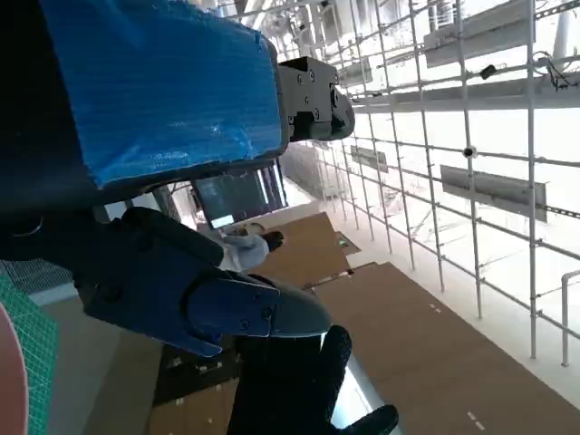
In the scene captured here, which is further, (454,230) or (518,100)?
(454,230)

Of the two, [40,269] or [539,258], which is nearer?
[40,269]

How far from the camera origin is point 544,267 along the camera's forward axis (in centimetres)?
264.4

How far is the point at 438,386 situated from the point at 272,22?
16.821 feet

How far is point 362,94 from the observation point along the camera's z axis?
4.43 m

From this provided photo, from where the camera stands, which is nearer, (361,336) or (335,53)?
(361,336)

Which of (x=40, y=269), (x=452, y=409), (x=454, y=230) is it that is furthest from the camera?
(x=454, y=230)

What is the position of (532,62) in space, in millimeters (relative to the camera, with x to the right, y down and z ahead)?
(1512, -979, 2183)

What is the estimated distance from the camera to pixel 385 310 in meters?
3.19

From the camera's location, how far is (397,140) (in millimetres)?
4090

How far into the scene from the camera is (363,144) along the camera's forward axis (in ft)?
16.19

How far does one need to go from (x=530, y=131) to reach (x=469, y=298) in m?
1.57

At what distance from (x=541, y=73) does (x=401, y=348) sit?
209.1cm

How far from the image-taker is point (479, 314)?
3012mm

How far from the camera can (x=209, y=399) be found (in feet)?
8.36

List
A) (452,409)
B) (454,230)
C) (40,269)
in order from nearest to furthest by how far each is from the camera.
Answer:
(40,269) < (452,409) < (454,230)

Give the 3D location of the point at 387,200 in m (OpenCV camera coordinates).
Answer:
(1.294, -0.250, 4.669)

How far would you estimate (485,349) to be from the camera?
259.9 cm

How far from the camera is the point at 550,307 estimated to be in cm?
266.0

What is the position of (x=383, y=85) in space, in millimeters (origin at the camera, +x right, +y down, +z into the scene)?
(1066, -1507, 3975)

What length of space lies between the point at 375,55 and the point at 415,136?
1018 mm

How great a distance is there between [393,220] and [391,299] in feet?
5.27

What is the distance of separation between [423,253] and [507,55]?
2267 mm
